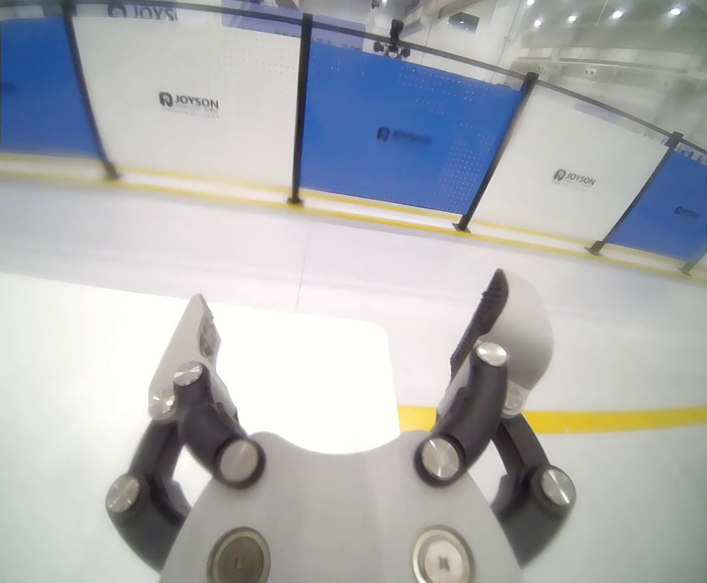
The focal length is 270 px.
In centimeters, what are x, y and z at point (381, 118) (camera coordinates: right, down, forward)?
(19.9, -110.5, 183.3)

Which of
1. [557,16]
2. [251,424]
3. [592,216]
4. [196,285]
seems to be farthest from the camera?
[592,216]

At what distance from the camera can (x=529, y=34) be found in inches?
64.12

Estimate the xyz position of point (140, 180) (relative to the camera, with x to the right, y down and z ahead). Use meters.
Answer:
(-1.598, -0.723, 1.906)

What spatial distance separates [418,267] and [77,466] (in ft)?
5.68

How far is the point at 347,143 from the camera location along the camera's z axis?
193.6 centimetres

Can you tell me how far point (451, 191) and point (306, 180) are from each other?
1193 mm

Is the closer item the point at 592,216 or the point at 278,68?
the point at 278,68

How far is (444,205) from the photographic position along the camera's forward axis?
2285mm

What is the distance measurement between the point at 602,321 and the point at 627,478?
3.380ft

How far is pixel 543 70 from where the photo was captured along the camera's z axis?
1717 millimetres

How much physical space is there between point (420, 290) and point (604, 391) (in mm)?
1065

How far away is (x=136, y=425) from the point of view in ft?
1.02

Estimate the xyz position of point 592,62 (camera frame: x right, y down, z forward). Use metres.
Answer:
(1.638, -1.470, 1.652)

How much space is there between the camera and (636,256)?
256.2 centimetres

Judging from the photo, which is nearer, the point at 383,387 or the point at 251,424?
the point at 251,424

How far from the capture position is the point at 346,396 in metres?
0.39

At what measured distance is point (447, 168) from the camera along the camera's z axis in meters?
2.08

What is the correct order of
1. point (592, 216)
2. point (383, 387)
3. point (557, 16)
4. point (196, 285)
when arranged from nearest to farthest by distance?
point (383, 387)
point (196, 285)
point (557, 16)
point (592, 216)

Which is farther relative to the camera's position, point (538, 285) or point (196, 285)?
point (538, 285)

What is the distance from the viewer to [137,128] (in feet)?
5.81

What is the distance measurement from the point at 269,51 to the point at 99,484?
2065 millimetres

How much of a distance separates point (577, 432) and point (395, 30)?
2.35 metres
